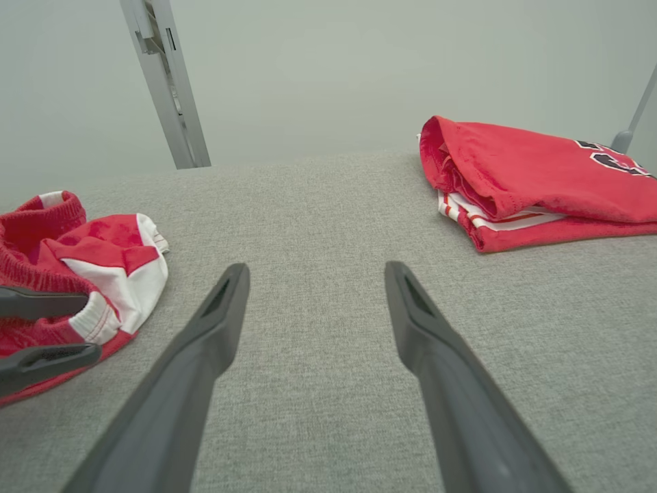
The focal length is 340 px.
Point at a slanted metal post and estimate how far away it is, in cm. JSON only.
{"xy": [168, 83], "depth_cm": 64.9}
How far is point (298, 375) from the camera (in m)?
0.182
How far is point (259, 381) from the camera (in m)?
0.180
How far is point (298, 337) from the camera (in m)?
0.199
